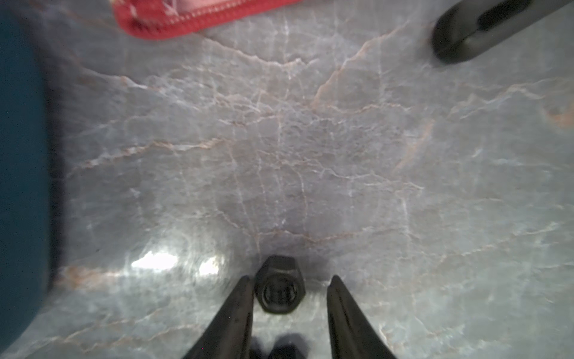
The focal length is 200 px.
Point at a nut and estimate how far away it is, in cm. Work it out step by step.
Pixel: (279, 283)
Opposite edges: (254, 284), (304, 284)
Size in pixels = 304 − 254 = 50 px
True size ≈ 2.1 cm
Distance = focal length × true size ÷ size in pixels = 200 × 2.1 ÷ 50 = 8.4 cm
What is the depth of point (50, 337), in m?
0.092
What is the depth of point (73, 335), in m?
0.093
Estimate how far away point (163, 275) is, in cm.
9.2
